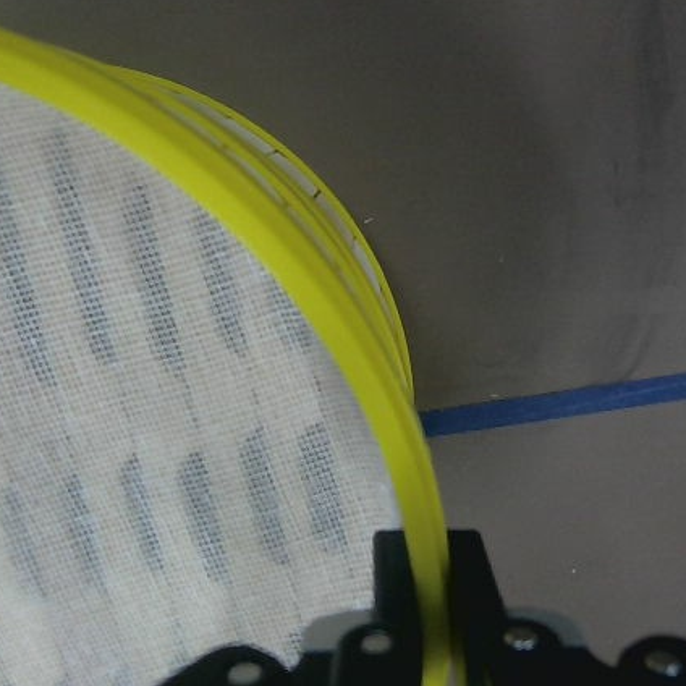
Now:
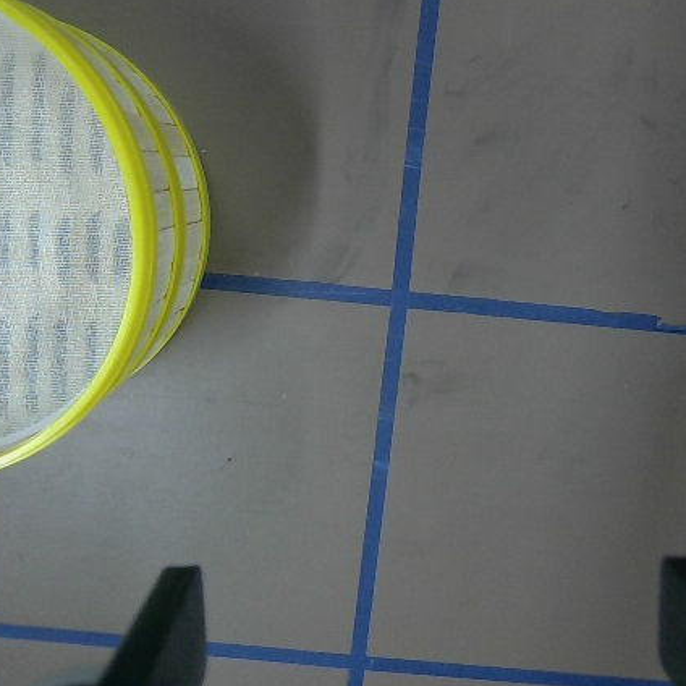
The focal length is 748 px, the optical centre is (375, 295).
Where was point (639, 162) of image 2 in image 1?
out of view
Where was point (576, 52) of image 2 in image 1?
out of view
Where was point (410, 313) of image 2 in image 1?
out of view
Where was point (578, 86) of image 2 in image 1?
out of view
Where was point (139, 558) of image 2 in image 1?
out of view
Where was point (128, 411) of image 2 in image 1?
hidden
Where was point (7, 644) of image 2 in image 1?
out of view
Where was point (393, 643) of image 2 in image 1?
out of view
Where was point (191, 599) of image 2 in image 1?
on the gripper
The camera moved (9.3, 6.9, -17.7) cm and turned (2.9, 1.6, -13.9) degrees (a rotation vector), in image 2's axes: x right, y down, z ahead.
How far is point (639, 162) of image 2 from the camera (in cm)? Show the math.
In image 1: out of view, so can't triangulate
Depth by eye ≈ 42.8 cm
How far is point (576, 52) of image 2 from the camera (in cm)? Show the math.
In image 1: out of view, so can't triangulate
Depth by eye ≈ 41.8 cm
